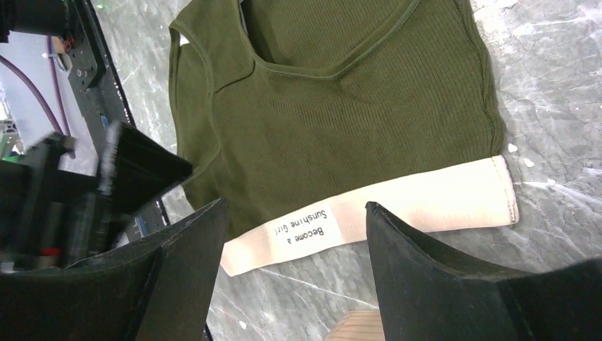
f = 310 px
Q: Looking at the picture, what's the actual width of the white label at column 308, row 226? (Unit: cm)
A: 2.9 cm.
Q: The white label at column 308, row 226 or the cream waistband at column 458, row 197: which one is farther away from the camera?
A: The white label.
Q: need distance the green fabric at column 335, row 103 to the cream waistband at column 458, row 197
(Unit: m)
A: 0.096 m.
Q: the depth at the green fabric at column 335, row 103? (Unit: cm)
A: 20.7 cm.
